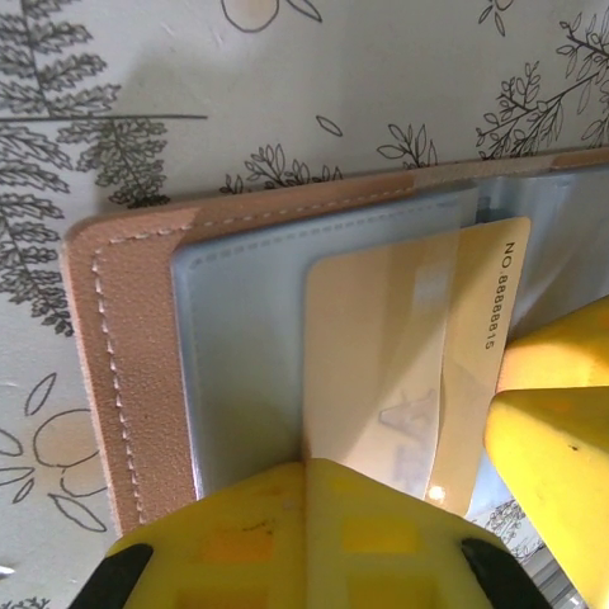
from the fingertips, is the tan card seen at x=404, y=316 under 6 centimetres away yes
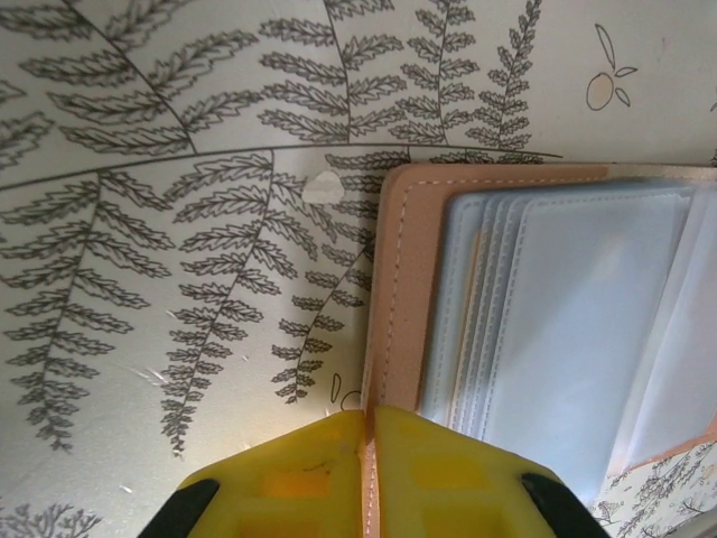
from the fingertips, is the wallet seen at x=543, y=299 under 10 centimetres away yes
